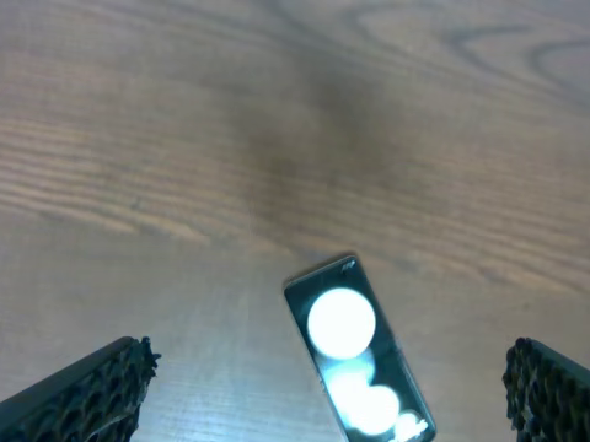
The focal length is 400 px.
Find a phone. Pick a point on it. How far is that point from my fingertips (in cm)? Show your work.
Where the fingertips would meet: pixel (326, 362), depth ≈ 9.5 cm
Phone: pixel (382, 415), depth ≈ 32.0 cm
Ahead = object depth - fingertip depth = 32.0 - 9.5 = 22.5 cm
Right of the fingertips ≈ 4.3 cm
Down from the fingertips ≈ 12.3 cm
Total distance = sqrt(ahead^2 + right^2 + down^2) = sqrt(22.5^2 + 4.3^2 + 12.3^2) = 26.0 cm
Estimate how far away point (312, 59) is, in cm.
39.1
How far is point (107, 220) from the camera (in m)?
0.33
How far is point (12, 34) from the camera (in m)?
0.35
